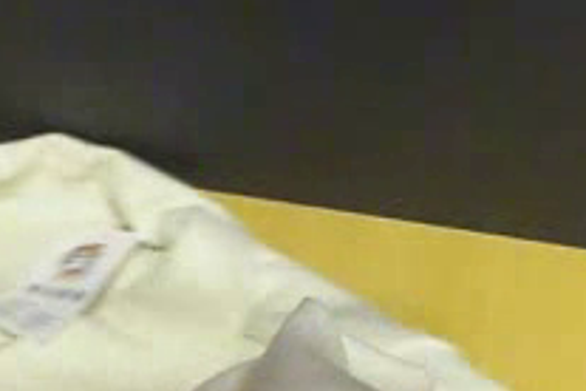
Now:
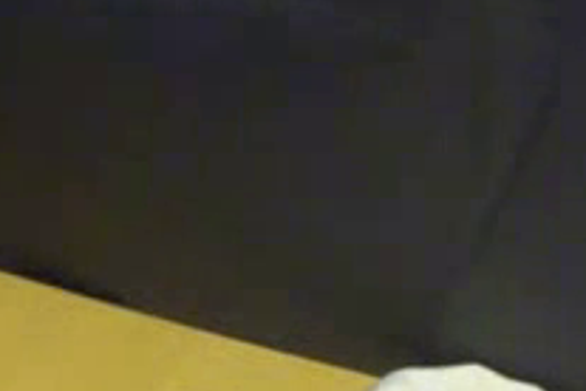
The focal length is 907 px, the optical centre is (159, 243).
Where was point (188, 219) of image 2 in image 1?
out of view
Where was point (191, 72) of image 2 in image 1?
out of view
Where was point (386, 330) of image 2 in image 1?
out of view
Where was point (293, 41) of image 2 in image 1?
out of view
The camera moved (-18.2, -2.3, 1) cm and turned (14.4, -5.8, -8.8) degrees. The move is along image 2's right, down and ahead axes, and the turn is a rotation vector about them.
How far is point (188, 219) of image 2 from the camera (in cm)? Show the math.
In image 1: out of view, so can't triangulate
Estimated depth ≈ 49.8 cm
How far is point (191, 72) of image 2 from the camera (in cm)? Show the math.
In image 1: out of view, so can't triangulate
Estimated depth ≈ 42.2 cm
